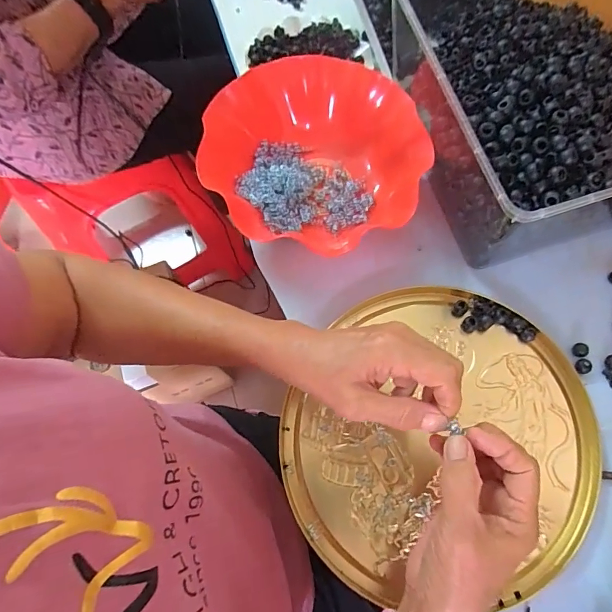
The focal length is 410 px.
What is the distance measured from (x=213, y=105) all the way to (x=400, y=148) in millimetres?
195

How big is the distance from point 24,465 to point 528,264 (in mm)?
458

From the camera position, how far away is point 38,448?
0.639 ft

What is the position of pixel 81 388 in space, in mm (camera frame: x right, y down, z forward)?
(-111, 44, 231)

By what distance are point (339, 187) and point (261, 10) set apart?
43.6cm

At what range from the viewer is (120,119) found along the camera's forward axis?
75.8 centimetres

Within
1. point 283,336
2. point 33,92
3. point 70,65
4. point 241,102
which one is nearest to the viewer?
point 283,336

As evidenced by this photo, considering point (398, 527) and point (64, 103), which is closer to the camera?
point (398, 527)

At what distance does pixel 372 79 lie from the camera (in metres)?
0.472

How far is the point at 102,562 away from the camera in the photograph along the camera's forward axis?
0.190 m

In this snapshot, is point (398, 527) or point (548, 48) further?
point (548, 48)

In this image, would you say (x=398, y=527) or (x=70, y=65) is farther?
(x=70, y=65)

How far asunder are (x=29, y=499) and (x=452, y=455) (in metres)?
0.215

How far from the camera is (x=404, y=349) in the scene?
265 mm

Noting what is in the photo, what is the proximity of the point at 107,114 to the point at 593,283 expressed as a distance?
2.501 feet

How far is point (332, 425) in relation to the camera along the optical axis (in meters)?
0.390

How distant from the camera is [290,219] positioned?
18.12 inches

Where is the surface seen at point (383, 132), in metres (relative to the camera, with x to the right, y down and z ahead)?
(0.094, -0.193, 0.476)

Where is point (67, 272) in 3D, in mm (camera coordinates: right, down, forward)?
(-180, -23, 362)

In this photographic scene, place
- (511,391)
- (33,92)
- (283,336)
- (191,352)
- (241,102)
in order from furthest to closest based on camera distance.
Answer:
(33,92) > (241,102) > (511,391) > (191,352) > (283,336)

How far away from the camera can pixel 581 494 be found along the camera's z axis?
0.333 meters

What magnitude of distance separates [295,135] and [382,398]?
13.93 inches

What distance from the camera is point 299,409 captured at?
0.397m
